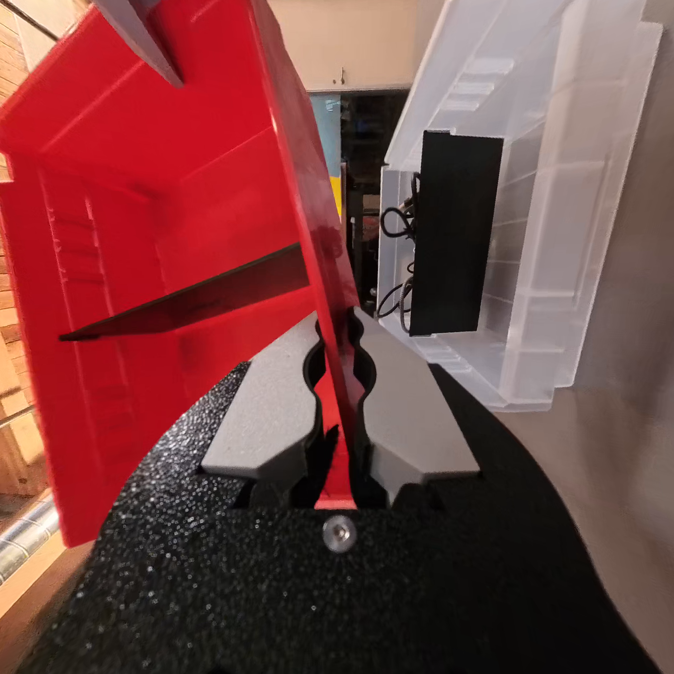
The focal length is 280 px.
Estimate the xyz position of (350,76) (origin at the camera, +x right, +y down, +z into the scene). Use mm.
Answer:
(162, -3122, 3383)

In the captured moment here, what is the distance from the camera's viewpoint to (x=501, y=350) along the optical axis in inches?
9.81

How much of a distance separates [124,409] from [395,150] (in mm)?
364

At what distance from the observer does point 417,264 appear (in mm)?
290

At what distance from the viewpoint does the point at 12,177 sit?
196mm

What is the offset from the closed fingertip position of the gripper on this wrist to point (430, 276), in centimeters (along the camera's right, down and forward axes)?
(9.7, -4.8, 14.1)

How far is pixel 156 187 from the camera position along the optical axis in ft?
0.836

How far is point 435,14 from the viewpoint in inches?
18.95

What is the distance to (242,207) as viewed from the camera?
0.750ft

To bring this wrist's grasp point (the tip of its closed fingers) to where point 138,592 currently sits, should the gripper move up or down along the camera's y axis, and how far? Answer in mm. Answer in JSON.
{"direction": "down", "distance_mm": 54}

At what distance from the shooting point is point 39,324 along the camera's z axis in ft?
0.625

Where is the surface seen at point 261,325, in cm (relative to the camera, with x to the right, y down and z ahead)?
(-6.0, -0.9, 22.3)

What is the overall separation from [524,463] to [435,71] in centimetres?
22.9

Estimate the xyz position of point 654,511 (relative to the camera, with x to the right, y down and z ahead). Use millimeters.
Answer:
(153, 84, 136)

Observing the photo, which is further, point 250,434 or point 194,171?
point 194,171

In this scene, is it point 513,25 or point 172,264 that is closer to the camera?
point 513,25

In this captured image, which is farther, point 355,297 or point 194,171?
point 194,171

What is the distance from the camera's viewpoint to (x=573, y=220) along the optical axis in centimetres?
14.1

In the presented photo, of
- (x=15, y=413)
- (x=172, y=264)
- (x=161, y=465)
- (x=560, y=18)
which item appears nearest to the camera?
(x=161, y=465)

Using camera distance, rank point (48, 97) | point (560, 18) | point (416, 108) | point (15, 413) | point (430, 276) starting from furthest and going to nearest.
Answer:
point (15, 413), point (430, 276), point (416, 108), point (48, 97), point (560, 18)

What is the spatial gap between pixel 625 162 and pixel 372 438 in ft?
0.670

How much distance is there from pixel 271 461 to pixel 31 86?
261 millimetres

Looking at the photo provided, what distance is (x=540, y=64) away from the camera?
0.539 ft

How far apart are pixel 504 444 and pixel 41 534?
267.9cm

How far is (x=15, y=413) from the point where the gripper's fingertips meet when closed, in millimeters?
2608

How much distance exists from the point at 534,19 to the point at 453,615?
22.8 centimetres

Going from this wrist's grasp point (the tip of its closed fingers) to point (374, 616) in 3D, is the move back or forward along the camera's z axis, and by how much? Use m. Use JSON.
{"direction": "back", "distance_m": 0.111}
